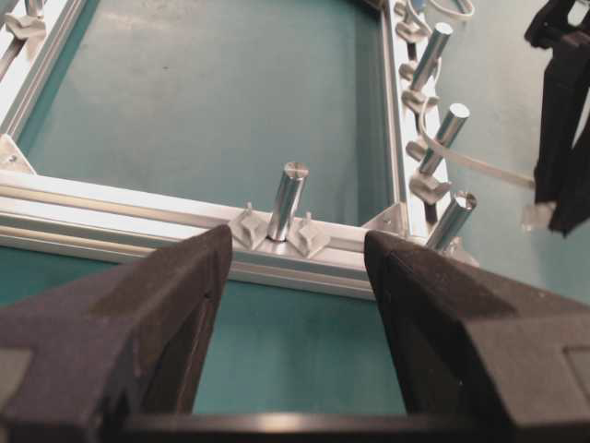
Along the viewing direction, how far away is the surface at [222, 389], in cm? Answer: 29cm
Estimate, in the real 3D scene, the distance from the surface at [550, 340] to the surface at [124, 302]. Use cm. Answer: 6cm
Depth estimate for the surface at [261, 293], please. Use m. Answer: 0.33m
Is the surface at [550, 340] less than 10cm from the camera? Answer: yes
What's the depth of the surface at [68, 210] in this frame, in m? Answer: 0.31m
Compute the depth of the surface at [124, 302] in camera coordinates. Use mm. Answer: 85mm
